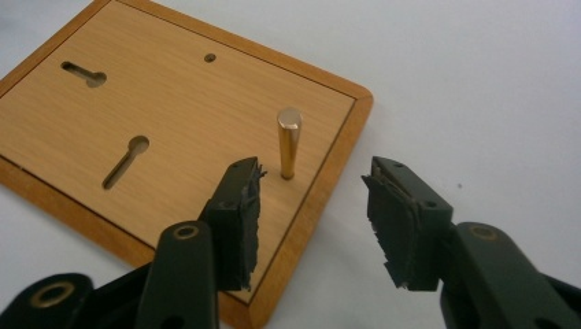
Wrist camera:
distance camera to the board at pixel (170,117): 5.9 inches
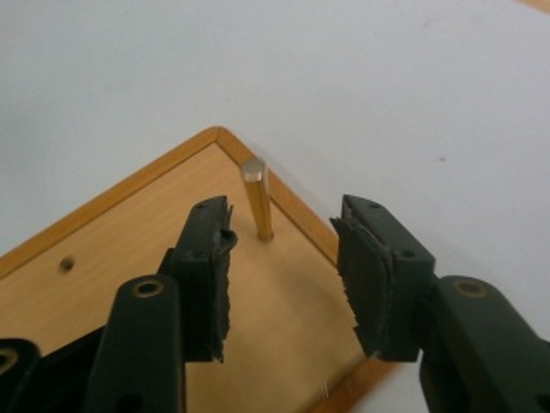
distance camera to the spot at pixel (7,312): 6.0 inches
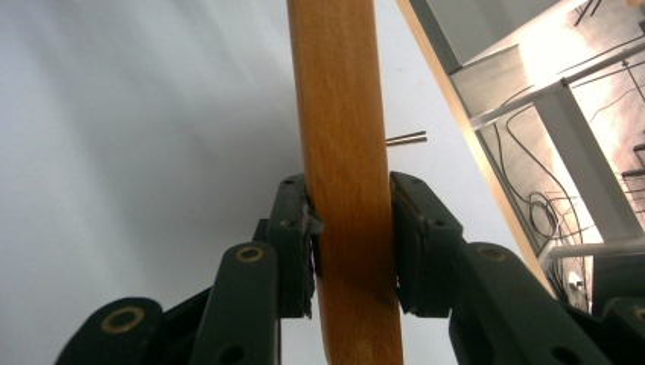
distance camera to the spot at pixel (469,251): 2.9 inches
